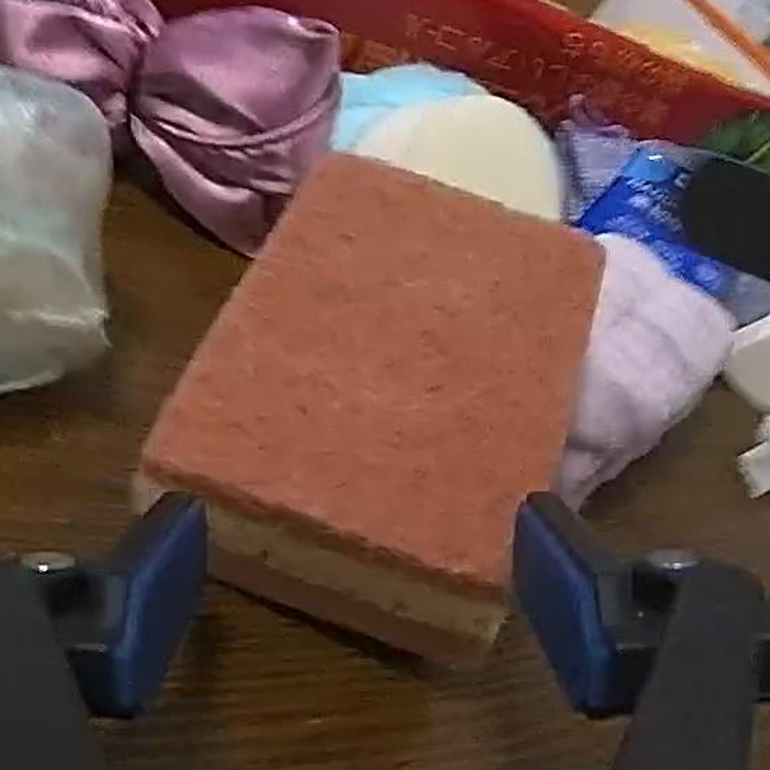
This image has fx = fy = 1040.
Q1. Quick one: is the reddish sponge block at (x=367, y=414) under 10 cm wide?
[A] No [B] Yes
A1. B

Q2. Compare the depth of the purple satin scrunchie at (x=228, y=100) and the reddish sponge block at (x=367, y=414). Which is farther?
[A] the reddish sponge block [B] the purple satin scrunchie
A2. B

